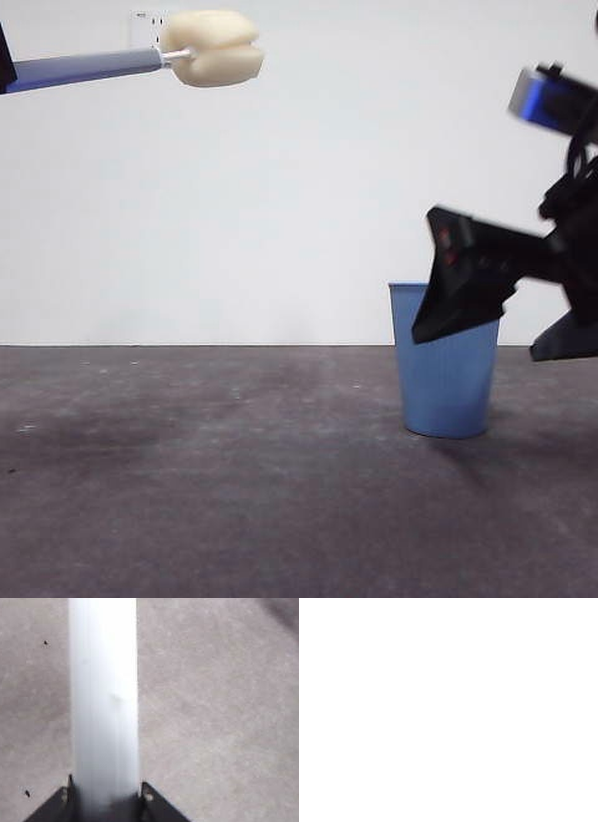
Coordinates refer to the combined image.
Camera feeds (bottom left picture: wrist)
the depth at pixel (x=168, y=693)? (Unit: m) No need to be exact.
That's 0.36 metres.
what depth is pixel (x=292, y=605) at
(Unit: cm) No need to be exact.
It's 41 centimetres away.
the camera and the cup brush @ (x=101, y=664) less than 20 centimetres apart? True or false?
true
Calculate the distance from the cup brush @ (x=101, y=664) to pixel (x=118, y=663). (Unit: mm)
Estimated: 4 millimetres.
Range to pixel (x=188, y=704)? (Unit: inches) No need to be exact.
14 inches from the camera.
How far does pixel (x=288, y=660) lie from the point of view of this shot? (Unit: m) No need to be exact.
Its depth is about 0.39 metres.
